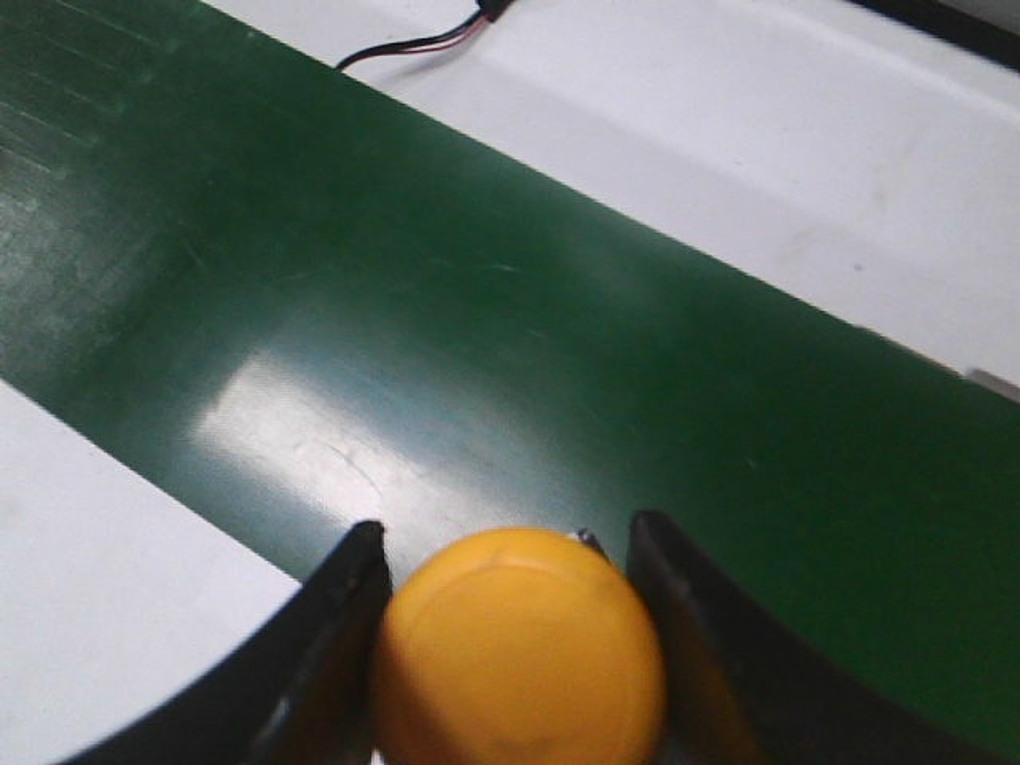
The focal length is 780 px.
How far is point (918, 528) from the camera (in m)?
0.215
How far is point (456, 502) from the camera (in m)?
0.226
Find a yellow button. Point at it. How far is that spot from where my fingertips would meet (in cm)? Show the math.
Where the fingertips would meet: pixel (525, 579), depth ≈ 11.7 cm
Yellow button: pixel (521, 647), depth ≈ 9.1 cm
Forward = object depth - fingertip depth = 9.1 - 11.7 = -2.6 cm
Right of the fingertips ≈ -0.1 cm
Down from the fingertips ≈ 0.1 cm
Distance = sqrt(forward^2 + right^2 + down^2) = sqrt((-2.6)^2 + (-0.1)^2 + 0.1^2) = 2.6 cm
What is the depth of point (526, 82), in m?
0.351
